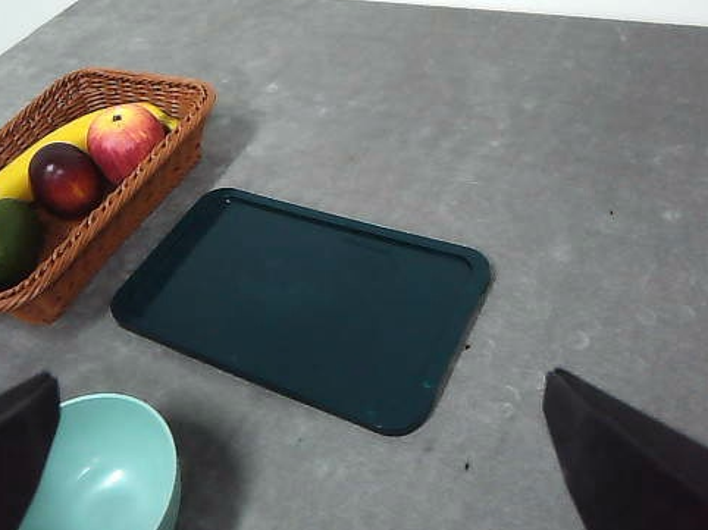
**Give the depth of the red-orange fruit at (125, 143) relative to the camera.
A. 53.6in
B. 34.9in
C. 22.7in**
C.

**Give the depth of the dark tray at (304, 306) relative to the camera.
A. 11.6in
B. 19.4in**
B.

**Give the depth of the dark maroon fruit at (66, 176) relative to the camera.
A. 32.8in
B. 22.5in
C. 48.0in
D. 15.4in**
B.

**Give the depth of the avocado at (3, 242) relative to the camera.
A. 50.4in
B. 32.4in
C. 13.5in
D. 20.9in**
D.

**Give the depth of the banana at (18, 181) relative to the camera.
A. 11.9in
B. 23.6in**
B.

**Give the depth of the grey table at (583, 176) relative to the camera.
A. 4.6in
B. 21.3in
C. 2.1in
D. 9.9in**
B.

